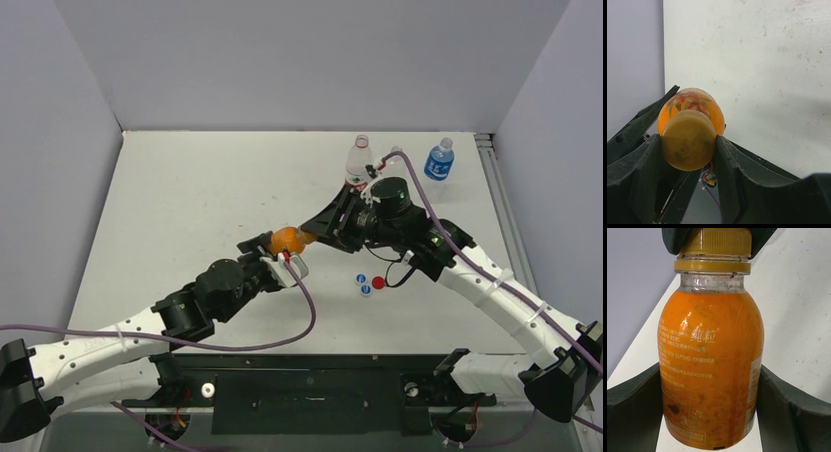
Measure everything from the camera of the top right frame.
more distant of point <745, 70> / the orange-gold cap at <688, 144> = point <745, 70>
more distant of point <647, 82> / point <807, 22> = point <647, 82>
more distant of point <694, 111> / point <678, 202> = point <678, 202>
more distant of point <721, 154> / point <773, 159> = point <773, 159>
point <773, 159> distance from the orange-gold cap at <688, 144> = 33.4 centimeters
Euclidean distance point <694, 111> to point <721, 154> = 4.0 centimeters
